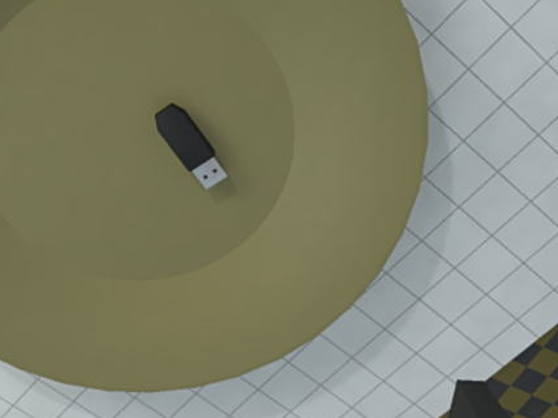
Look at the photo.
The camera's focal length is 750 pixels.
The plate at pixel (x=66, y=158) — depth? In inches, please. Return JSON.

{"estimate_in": 13.3}

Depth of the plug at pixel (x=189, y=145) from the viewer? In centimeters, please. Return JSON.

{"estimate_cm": 33.4}

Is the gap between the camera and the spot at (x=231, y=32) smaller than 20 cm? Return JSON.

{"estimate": false}

